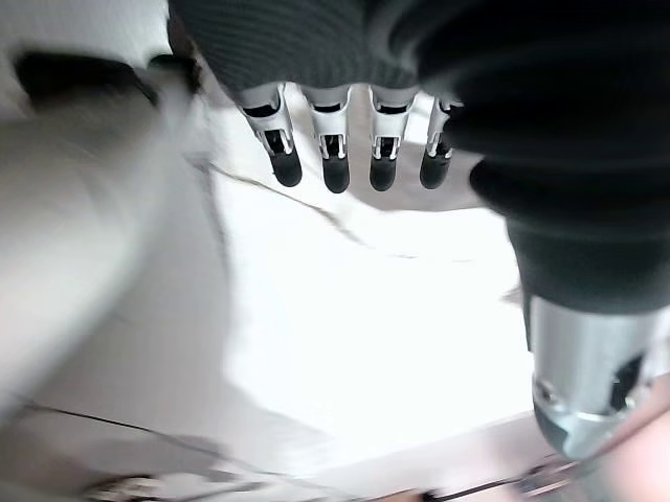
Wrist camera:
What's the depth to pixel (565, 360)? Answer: 8.9 centimetres or so.
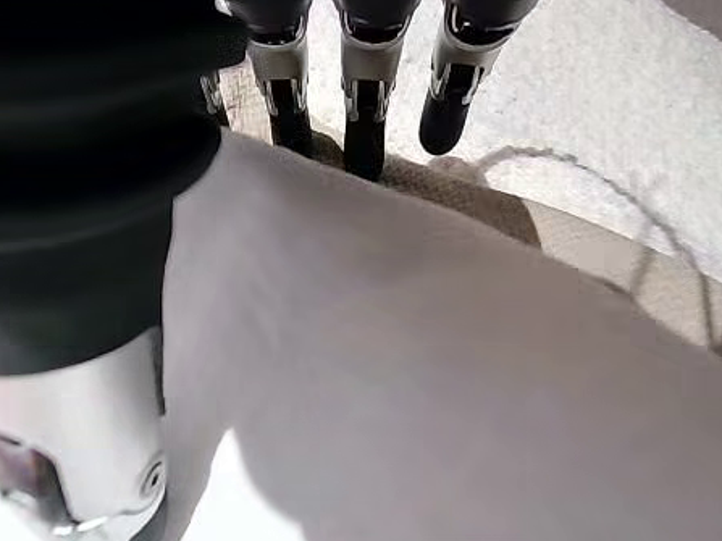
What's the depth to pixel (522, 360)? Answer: 10.6 centimetres or so.
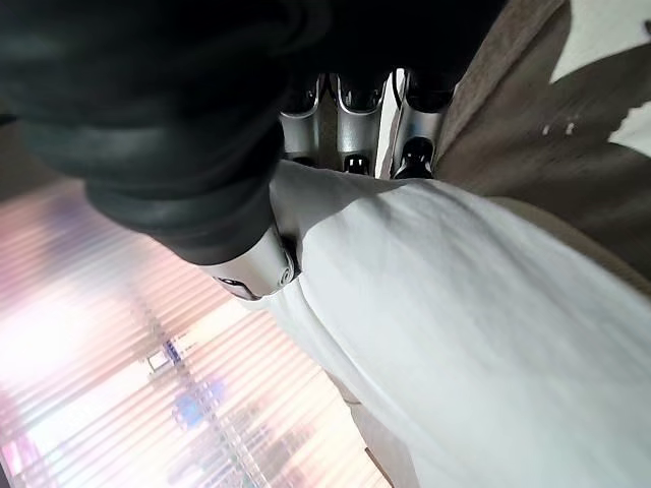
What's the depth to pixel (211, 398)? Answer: 111.4 centimetres or so.
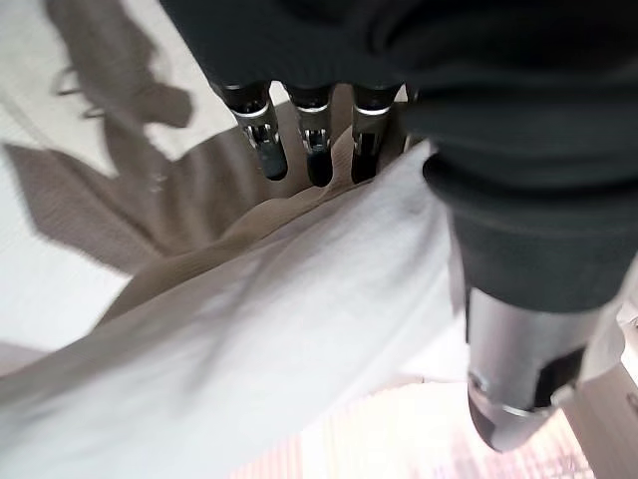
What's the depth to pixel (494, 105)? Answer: 5.2 centimetres or so.
